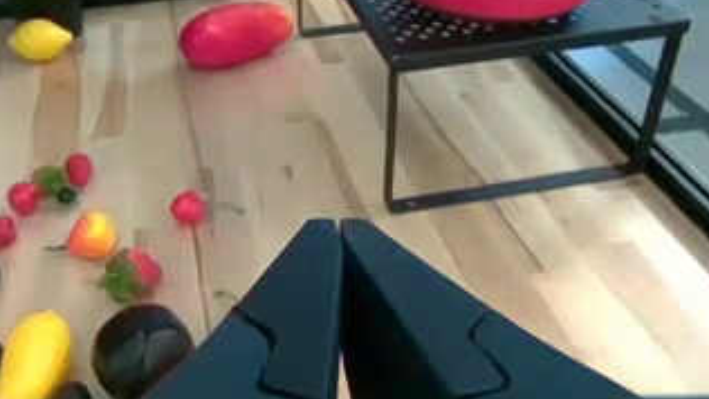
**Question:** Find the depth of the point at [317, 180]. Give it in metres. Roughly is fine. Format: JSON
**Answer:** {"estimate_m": 0.59}

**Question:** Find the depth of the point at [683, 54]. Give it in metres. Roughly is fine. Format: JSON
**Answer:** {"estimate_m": 2.40}

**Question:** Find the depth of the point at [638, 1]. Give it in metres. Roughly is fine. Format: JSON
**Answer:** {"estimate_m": 0.53}

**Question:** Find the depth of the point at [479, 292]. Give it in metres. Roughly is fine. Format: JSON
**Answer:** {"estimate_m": 0.50}

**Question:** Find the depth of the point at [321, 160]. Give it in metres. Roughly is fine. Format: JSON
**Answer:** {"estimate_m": 0.61}

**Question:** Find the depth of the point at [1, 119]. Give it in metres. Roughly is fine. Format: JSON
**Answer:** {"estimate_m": 0.64}

